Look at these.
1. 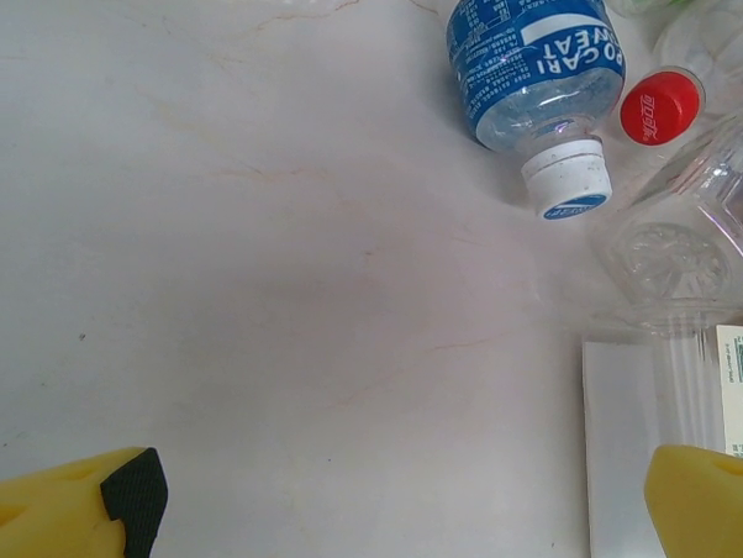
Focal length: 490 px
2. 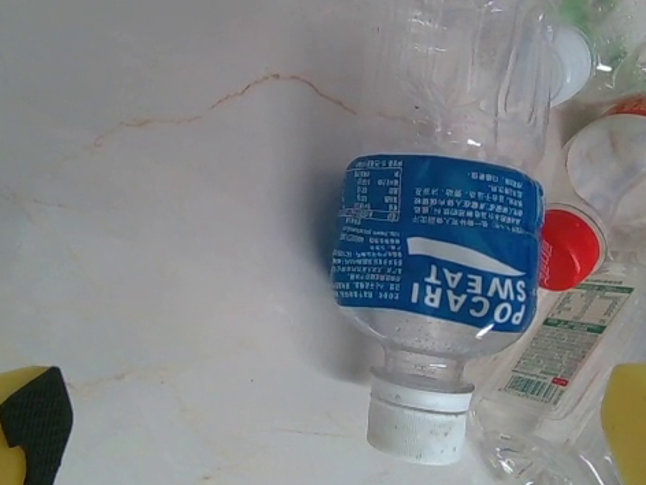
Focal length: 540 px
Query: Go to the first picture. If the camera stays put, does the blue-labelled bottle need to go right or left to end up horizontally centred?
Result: Left
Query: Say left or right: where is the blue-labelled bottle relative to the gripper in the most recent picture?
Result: Right
